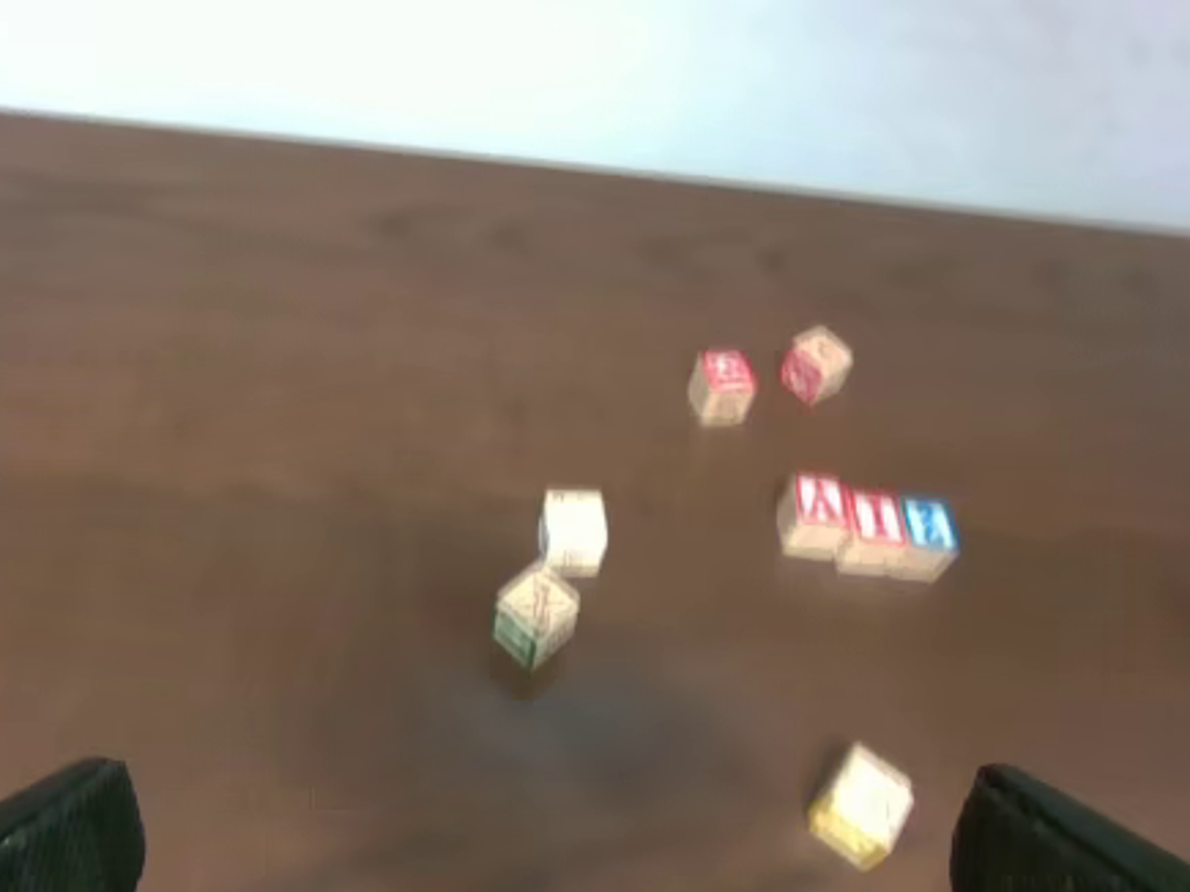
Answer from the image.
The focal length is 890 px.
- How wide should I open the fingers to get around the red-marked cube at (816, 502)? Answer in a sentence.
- To fit around the red-marked cube at (816, 502), the fingers should spread 3.8 centimeters.
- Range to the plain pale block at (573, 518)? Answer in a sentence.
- From the viewpoint of this photo, the plain pale block at (573, 518) is 45.8 centimeters away.
